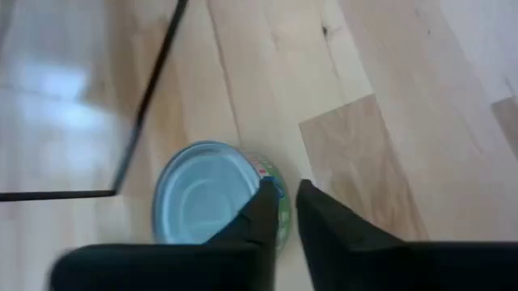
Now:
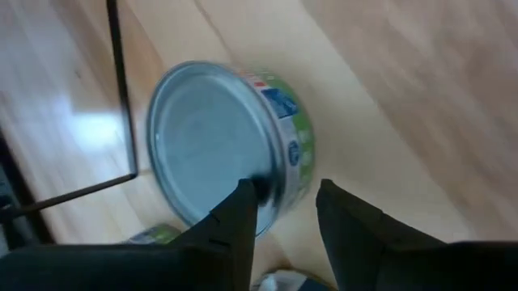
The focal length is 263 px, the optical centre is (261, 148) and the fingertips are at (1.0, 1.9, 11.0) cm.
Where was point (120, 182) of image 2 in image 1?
[96, 196]
